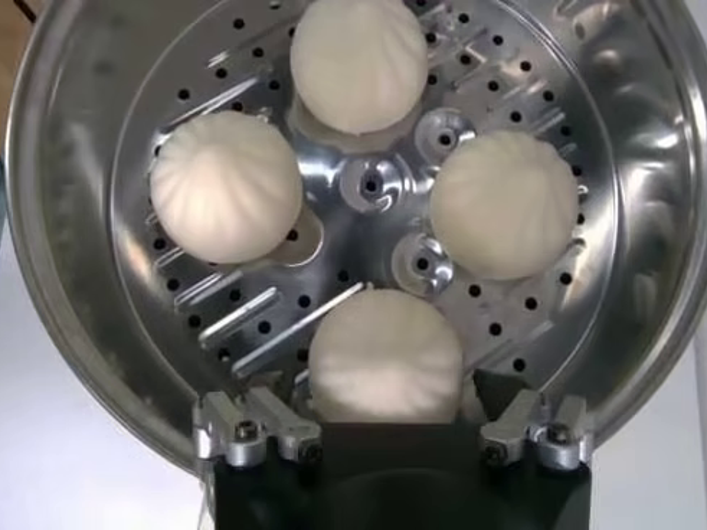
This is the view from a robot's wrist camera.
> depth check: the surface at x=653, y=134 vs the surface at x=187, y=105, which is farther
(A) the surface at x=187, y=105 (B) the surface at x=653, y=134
(A)
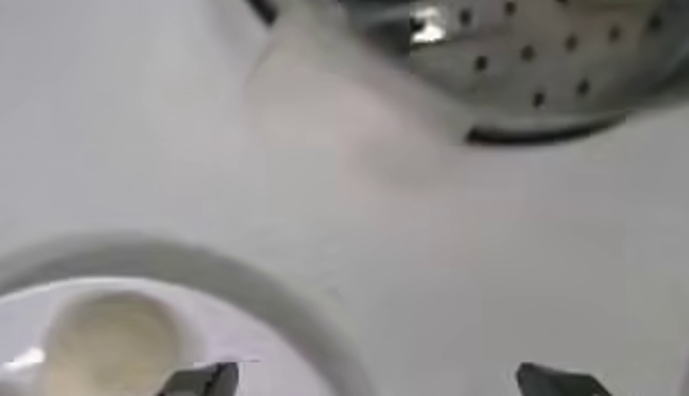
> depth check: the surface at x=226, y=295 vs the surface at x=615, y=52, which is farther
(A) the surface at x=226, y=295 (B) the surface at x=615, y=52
(A)
